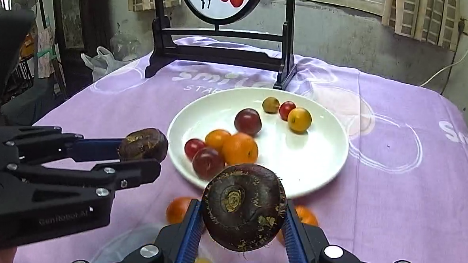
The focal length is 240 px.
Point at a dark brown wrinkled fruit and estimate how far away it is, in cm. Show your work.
Pixel: (244, 209)
Edge pixels: (243, 164), (243, 251)
Size in the image = 251 - 164 = 87 px
Physical size ≈ 4.0 cm
Depth = focal length * physical size / size in the image = 240 * 4.0 / 87 = 11.0 cm
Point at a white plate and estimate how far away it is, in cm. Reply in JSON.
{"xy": [307, 159], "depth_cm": 33.0}
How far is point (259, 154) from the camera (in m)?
0.342
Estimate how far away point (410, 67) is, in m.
0.873
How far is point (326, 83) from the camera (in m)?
0.500
